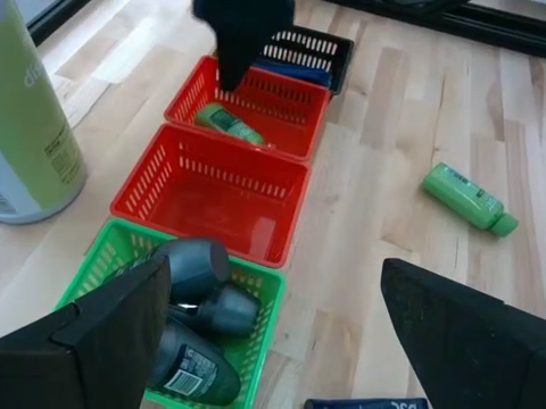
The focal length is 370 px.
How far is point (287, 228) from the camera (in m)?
0.32
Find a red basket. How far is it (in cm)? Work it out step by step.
Location: (278, 102)
Edge pixels: (180, 87), (320, 126)
Size in pixels = sqrt((320 - 180)^2 + (126 - 87)^2) = 145 px
True size ≈ 16.1 cm
Depth = focal length * true size / size in pixels = 370 * 16.1 / 145 = 41.1 cm
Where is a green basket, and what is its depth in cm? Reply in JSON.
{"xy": [125, 240], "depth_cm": 31.3}
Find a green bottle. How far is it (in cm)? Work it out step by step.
Location: (447, 185)
Edge pixels: (461, 215), (480, 188)
Size in pixels = sqrt((480 - 461)^2 + (215 - 188)^2) = 33 px
True size ≈ 3.5 cm
Depth = focal length * true size / size in pixels = 370 * 3.5 / 33 = 39.2 cm
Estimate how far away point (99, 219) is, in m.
0.36
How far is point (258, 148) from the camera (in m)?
0.35
